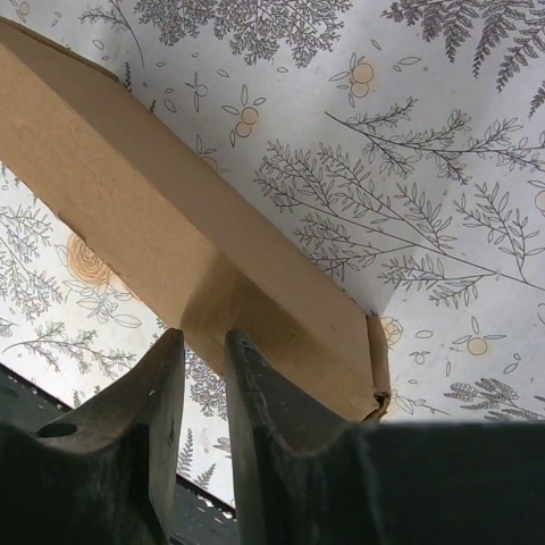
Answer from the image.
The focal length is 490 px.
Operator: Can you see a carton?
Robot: Yep
